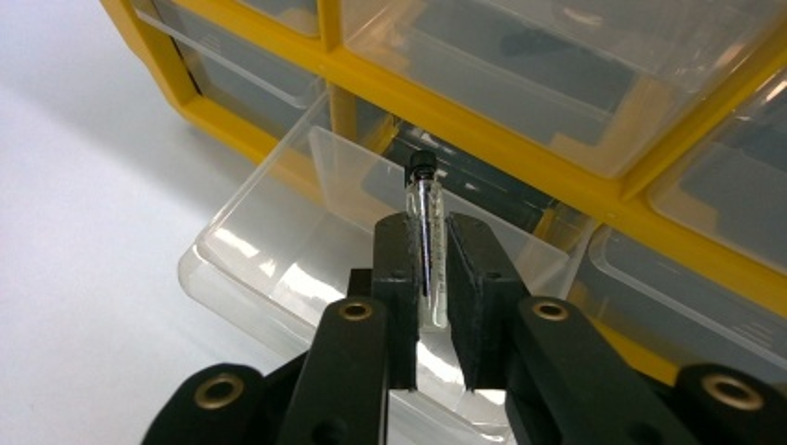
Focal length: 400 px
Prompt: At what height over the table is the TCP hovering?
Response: 0.127 meters

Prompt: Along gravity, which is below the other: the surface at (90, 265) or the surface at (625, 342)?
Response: the surface at (90, 265)

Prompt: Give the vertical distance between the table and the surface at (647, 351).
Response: 0.024 meters

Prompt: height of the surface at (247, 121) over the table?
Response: 0.026 meters

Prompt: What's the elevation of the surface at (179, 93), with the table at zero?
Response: 0.034 meters

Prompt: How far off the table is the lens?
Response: 0.229 meters

